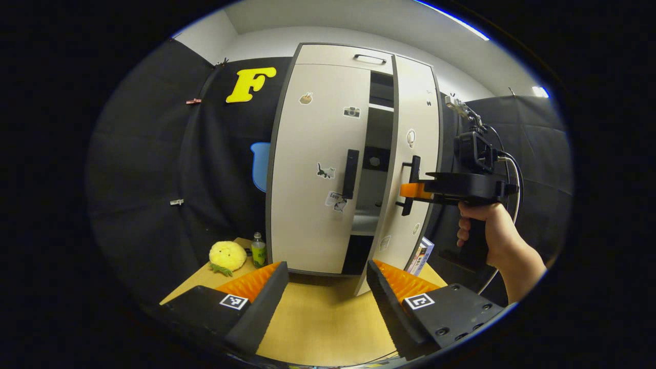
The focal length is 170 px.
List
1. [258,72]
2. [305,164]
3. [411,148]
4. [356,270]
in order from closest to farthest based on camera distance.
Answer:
[411,148] → [305,164] → [356,270] → [258,72]

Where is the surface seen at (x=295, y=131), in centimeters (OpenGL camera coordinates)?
(-8.9, 17.6, -43.2)

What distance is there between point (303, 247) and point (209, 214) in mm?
751

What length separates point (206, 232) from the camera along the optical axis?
0.866m

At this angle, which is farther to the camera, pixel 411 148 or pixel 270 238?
pixel 270 238

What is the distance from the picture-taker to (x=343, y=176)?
0.454m

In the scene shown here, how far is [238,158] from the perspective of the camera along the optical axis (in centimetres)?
79.2

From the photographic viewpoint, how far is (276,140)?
1.427 feet

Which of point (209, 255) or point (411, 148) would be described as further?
point (209, 255)

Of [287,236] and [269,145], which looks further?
[269,145]

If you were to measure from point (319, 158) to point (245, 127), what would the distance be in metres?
0.594

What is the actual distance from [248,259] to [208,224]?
17.53 inches

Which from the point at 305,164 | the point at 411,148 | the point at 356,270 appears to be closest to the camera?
the point at 411,148

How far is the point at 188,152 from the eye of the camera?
2.282 ft

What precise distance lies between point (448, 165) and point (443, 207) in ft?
1.180

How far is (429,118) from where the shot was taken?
0.365 meters

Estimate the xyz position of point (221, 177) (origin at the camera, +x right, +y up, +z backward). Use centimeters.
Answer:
(-60.8, 6.2, -80.5)

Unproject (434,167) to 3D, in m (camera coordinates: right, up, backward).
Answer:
(0.328, 0.068, -0.422)

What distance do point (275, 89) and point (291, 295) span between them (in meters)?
1.129

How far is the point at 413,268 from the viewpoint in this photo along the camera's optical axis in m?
0.565

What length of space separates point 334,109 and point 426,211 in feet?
1.503

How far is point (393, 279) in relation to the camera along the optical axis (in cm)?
10.3

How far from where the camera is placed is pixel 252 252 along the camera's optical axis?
2.022 ft
